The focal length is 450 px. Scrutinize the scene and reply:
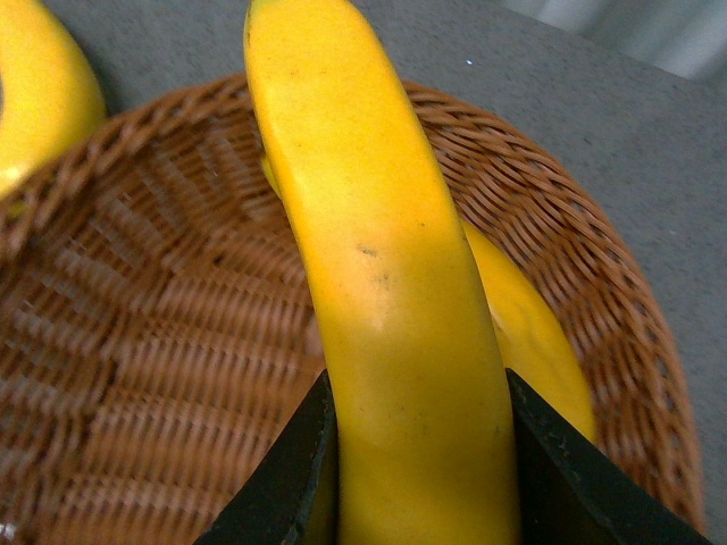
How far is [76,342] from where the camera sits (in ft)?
0.562

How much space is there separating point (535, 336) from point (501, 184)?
0.076 m

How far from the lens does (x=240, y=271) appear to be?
0.720 feet

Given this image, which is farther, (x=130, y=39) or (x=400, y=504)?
(x=130, y=39)

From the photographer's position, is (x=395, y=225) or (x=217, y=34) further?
(x=217, y=34)

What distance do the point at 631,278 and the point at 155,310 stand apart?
0.207m

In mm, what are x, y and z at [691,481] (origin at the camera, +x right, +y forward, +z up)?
(118, 161, -73)

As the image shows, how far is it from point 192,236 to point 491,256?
0.136m

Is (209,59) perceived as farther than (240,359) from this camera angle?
Yes

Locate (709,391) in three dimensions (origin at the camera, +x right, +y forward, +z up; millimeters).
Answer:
(194, 252, -64)

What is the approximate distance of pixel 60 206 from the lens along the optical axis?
0.161 m

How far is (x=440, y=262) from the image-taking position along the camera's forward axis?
8.0 centimetres

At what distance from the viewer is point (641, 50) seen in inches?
14.91

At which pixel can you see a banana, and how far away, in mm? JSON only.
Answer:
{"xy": [375, 261], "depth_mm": 78}

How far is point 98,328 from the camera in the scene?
0.586ft

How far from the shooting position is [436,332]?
7.6 centimetres

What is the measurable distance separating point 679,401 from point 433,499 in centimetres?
15.0

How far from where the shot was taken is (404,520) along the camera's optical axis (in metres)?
0.072
